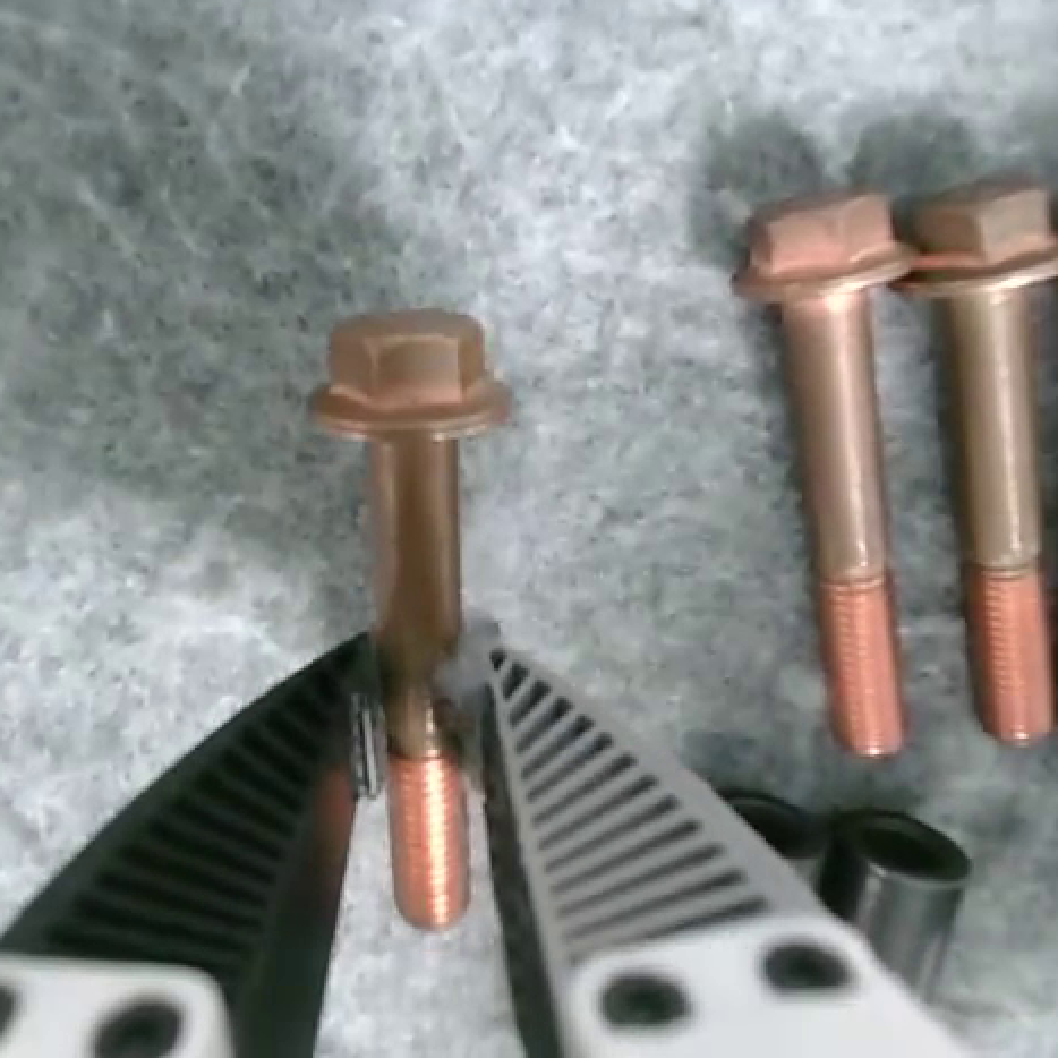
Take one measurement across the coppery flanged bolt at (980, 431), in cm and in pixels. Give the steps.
True size ≈ 6.0 cm
Edge pixels: (970, 639), (993, 182)
Size in pixels = √((993 - 970)² + (639 - 182)²) = 458 px
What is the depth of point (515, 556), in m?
0.14
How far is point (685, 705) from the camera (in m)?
0.14
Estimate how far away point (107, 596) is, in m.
0.14
